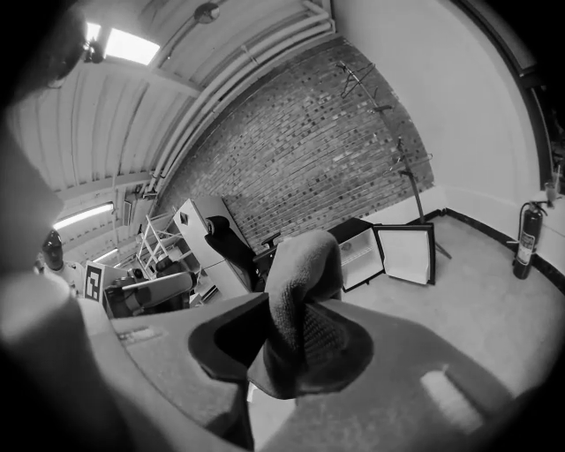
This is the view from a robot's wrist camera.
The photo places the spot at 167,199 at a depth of 7.5 feet.
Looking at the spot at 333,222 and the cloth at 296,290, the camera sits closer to the cloth at 296,290.
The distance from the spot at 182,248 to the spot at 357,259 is 10.7 feet.
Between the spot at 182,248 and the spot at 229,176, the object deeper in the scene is the spot at 182,248.
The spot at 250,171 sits 5.3 feet from the camera.
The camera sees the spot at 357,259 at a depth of 3.2 feet.
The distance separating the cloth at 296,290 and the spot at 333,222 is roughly 5.1 feet.
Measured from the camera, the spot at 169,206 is 7.7 feet away.
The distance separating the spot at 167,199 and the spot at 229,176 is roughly 6.1 feet.
